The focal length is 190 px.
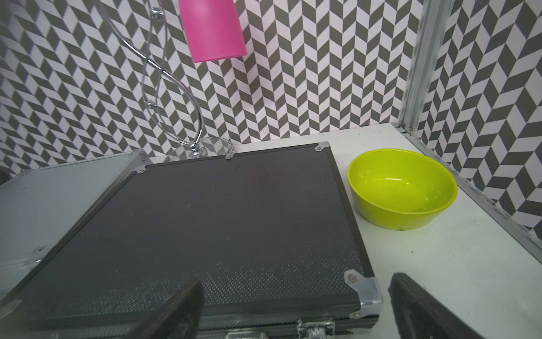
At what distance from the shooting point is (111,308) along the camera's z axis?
14.3 cm

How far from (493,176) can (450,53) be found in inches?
8.76

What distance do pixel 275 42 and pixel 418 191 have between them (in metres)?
0.37

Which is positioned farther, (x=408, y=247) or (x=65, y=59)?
(x=65, y=59)

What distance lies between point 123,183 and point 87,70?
1.028 ft

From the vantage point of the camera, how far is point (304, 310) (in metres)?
0.13

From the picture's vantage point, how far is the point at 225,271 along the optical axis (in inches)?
6.16

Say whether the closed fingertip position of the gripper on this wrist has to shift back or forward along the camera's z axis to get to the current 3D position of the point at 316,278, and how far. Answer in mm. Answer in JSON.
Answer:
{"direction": "forward", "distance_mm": 48}

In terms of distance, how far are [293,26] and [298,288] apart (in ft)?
1.39

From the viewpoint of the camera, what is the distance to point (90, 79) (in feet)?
1.36

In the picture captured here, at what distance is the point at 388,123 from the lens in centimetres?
49.2

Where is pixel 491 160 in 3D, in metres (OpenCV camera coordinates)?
(0.334, -0.019, 0.294)

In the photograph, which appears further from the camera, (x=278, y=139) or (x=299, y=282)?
(x=278, y=139)

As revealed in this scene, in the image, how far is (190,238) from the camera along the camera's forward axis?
0.19m

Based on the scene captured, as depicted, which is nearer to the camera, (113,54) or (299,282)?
(299,282)

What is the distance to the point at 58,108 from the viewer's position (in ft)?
1.45

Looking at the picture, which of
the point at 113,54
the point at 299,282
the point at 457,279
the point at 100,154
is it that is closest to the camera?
the point at 299,282

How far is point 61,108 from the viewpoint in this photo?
0.44 meters

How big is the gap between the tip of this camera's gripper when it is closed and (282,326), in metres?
0.06

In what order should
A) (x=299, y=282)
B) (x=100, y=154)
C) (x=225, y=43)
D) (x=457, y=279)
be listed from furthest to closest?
1. (x=100, y=154)
2. (x=225, y=43)
3. (x=457, y=279)
4. (x=299, y=282)

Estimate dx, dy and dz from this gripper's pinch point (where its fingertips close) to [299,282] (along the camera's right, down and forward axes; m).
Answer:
(0.012, 0.025, 0.048)

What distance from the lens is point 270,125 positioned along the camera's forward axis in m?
0.48

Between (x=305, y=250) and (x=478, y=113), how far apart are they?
0.37 meters

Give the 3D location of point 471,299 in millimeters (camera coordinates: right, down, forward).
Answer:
(189, 113, 183)

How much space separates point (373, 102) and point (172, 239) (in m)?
0.49

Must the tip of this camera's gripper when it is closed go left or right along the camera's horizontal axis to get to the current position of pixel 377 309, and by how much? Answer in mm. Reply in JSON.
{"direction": "right", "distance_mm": 64}

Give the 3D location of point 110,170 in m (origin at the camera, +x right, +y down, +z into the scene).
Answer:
(-0.268, -0.004, 0.306)
